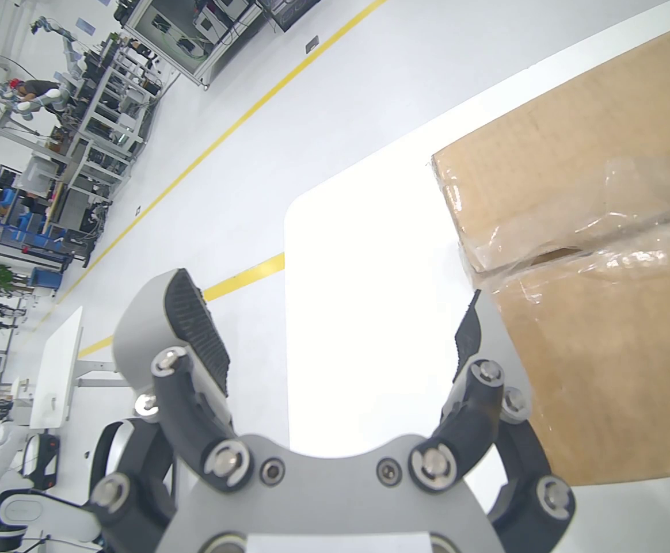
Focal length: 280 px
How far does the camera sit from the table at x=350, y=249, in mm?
463
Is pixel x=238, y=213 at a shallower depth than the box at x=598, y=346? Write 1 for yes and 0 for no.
0
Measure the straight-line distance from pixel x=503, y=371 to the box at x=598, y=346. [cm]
10.8
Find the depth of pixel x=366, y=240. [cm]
44.8
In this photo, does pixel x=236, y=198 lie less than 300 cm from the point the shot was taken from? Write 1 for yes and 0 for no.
1
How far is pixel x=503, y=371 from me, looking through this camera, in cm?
7.9
